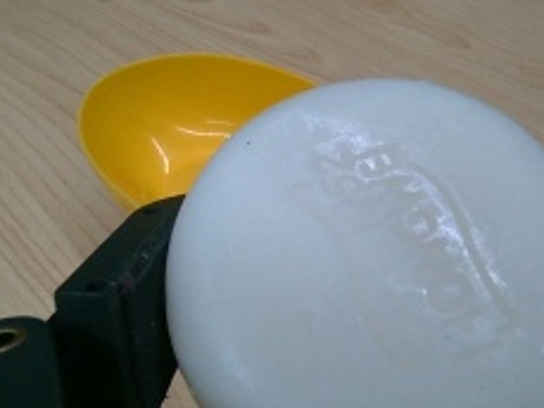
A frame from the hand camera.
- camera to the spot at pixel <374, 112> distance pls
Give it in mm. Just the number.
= 78
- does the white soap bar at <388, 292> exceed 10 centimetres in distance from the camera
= Nope
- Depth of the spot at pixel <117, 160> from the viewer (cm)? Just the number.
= 20.0
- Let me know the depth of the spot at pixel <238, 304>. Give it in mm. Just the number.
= 70
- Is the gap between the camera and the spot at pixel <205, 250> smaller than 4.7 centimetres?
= Nope
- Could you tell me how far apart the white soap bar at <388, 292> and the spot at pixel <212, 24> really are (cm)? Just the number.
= 27.0
